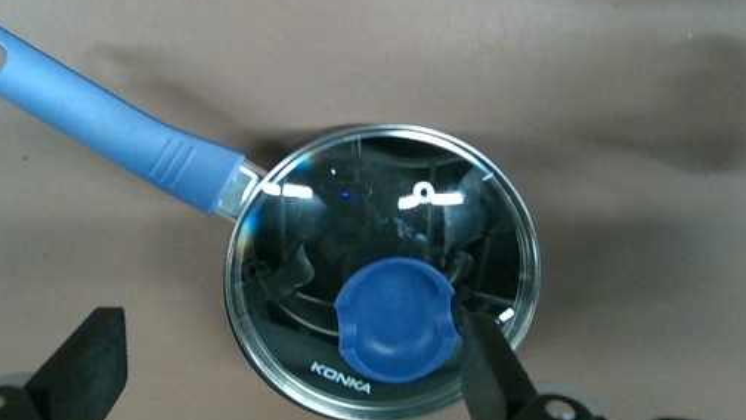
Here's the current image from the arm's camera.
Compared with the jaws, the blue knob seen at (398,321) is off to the right.
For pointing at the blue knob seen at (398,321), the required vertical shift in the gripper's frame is down.
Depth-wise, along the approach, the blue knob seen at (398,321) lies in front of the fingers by 103 millimeters.
